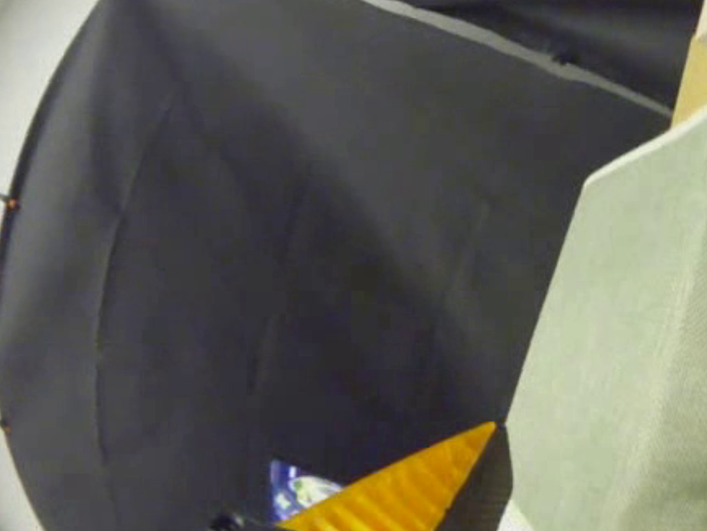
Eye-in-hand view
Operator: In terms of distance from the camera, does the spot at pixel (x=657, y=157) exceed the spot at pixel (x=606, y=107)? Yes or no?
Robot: No.
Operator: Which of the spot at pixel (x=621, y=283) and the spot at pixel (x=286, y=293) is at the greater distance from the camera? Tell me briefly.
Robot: I'd go with the spot at pixel (x=286, y=293).
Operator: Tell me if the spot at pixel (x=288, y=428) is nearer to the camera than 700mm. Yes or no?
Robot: No.
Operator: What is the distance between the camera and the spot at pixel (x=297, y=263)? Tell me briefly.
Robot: Maybe 1065mm.
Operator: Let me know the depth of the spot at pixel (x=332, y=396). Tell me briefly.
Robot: I'd say 1068mm.
